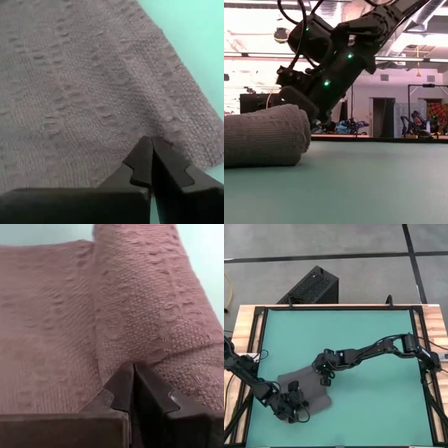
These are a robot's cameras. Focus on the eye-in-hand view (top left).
> depth of the towel seen at (53, 93)
I need it in cm.
11.1 cm or so.
> To get my fingers lined up with the towel seen at (53, 93), which way and how far do I move sideways, in cm?
5.3 cm left.
